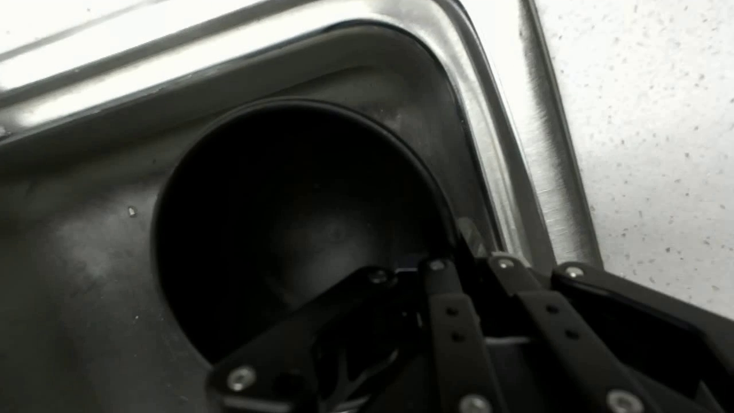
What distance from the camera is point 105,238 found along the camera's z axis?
14.66 inches

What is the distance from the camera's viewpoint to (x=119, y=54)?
22.4 centimetres

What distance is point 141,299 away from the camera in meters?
0.38

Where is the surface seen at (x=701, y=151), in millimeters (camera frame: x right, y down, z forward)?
(181, -28, 230)

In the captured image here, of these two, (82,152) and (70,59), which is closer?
(70,59)

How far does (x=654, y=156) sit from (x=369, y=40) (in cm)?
17.1

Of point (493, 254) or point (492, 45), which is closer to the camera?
point (493, 254)

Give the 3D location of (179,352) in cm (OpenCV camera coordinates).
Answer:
(-18.0, 14.2, 39.4)

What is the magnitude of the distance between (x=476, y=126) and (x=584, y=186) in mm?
70

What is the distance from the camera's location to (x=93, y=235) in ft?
1.22

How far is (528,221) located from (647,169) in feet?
0.23

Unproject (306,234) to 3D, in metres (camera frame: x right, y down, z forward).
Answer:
(-0.032, 0.016, 0.210)

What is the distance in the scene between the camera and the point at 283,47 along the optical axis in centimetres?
23.3

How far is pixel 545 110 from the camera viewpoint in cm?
22.6

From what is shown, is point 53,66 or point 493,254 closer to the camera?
point 493,254

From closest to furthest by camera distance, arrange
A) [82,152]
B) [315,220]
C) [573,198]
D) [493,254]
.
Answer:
[493,254] → [315,220] → [573,198] → [82,152]

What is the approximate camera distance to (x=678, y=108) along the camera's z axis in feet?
0.74

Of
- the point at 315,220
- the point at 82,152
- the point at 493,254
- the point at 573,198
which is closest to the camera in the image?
the point at 493,254

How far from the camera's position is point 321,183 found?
0.667ft

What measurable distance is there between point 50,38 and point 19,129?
57 millimetres

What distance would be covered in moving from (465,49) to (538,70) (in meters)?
0.04

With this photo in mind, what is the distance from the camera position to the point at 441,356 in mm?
81

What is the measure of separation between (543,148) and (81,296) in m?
0.41
